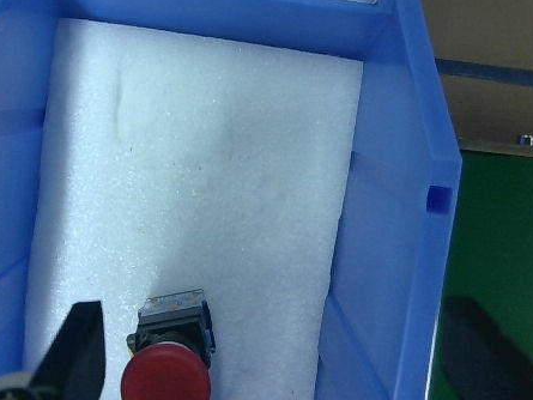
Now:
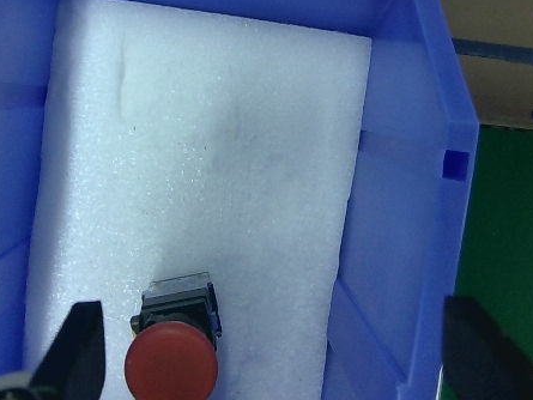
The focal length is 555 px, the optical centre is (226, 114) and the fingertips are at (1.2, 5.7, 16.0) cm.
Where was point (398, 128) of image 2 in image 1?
[386, 154]
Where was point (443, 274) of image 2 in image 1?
[427, 302]
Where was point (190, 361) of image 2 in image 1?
[183, 381]
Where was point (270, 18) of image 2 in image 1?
[263, 42]
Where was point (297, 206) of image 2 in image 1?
[290, 225]
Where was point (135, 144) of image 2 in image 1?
[132, 164]
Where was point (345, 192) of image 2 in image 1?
[336, 211]
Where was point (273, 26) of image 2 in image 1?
[266, 50]
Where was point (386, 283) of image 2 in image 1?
[373, 305]
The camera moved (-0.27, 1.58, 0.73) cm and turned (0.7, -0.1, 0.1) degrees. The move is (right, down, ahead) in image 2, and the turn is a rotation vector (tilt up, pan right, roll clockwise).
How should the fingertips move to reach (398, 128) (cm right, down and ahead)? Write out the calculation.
In image 1: (386, 154)
Lens distortion: small
Without the rotation = (386, 154) rotated by (-0.7, 0.1, -0.1) degrees = (387, 161)
Shift in y = 161 − 128 = 33 px
Pixels from centre = 161 − 114 = 47 px
Depth = (focal length × move down − pixels from centre × move ahead) ÷ shift = (555 × 1.58 − 47 × 0.73) ÷ 33 = (876.9 − 34.31) ÷ 33 = 842.59 ÷ 33 = 25.5 cm
Right of the camera = (x − centre x) × depth ÷ focal length = (398 − 226) × 25.5 ÷ 555 = 7.9 cm
Down from the camera = (y − centre y) × depth ÷ focal length = (128 − 114) × 25.5 ÷ 555 = 0.6 cm
From the fingertips = (right, down, depth) − fingertips = (7.9, 0.6, 25.5) − (1.2, 5.7, 16.0) = (6.7, -5.1, 9.5) cm
If I closed now, would that point be between the fingertips? no
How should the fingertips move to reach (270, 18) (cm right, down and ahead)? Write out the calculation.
In image 1: (263, 42)
Lens distortion: small
Without the rotation = (263, 42) rotated by (-0.7, 0.1, -0.1) degrees = (264, 49)
Shift in y = 49 − 18 = 31 px
Pixels from centre = 49 − 114 = -65 px
Depth = (focal length × move down − pixels from centre × move ahead) ÷ shift = (555 × 1.58 − (-65) × 0.73) ÷ 31 = (876.9 − (-47.45)) ÷ 31 = 924.35 ÷ 31 = 29.8 cm
Right of the camera = (x − centre x) × depth ÷ focal length = (270 − 226) × 29.8 ÷ 555 = 2.4 cm
Down from the camera = (y − centre y) × depth ÷ focal length = (18 − 114) × 29.8 ÷ 555 = -5.2 cm
From the fingertips = (right, down, depth) − fingertips = (2.4, -5.2, 29.8) − (1.2, 5.7, 16.0) = (1.2, -10.9, 13.8) cm
If I closed now, would that point be between the fingertips? no
